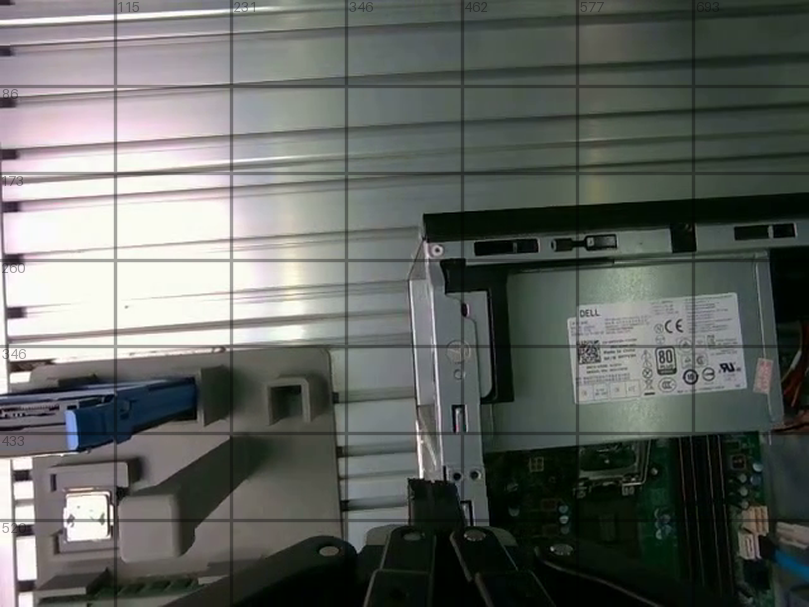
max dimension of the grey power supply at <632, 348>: 0.12 m.
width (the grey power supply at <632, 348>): 0.08 m.
